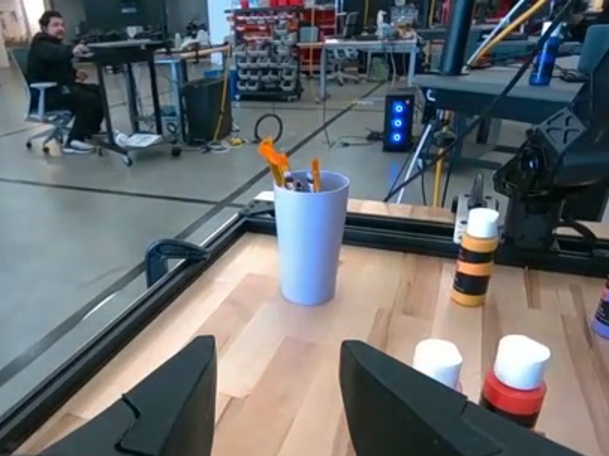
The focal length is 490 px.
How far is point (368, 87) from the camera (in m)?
5.965
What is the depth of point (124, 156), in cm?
432.3
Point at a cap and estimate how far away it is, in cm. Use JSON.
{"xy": [521, 352], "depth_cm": 28.2}
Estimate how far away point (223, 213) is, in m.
3.064
